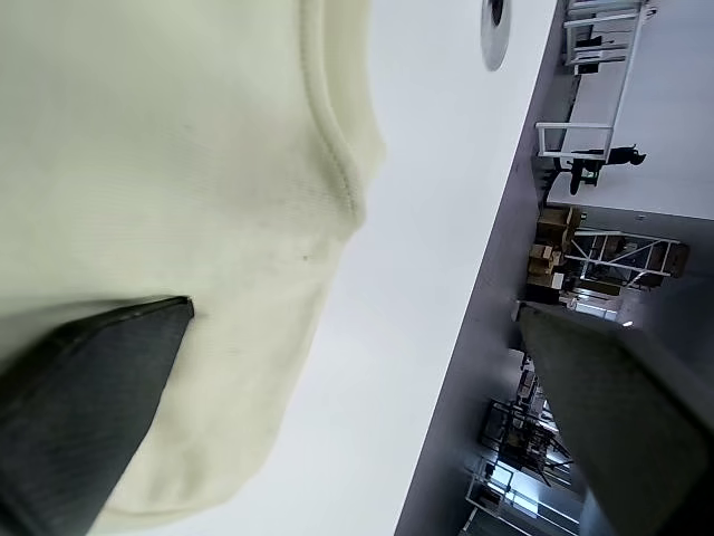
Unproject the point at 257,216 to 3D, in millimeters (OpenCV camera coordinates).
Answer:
(-31, -23, 108)

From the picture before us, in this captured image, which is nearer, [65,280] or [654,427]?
[654,427]

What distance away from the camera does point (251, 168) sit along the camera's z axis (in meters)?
0.10

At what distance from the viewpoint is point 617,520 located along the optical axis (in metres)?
0.06

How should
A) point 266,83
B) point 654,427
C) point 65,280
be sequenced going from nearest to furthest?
point 654,427 < point 65,280 < point 266,83

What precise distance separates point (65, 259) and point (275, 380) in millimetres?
81

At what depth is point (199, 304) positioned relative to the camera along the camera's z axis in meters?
0.10

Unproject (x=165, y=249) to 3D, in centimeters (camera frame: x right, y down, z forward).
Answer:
(-4.9, -1.0, 8.7)

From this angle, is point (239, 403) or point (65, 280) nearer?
point (65, 280)

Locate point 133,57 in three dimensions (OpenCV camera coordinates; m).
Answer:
(-0.048, -0.050, 0.073)

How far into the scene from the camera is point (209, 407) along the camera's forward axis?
11.0cm

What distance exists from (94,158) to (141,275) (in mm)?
28

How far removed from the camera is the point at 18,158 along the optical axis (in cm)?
6.2

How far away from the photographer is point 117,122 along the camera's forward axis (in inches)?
2.90

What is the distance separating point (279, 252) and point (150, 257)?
43 millimetres

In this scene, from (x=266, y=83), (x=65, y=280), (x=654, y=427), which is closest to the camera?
(x=654, y=427)

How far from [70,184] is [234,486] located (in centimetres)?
11.3

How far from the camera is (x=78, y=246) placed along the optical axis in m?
0.07

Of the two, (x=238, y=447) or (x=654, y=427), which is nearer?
(x=654, y=427)

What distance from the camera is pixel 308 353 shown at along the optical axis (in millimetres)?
148

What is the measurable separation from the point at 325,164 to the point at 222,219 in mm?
47

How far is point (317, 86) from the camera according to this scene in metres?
0.12
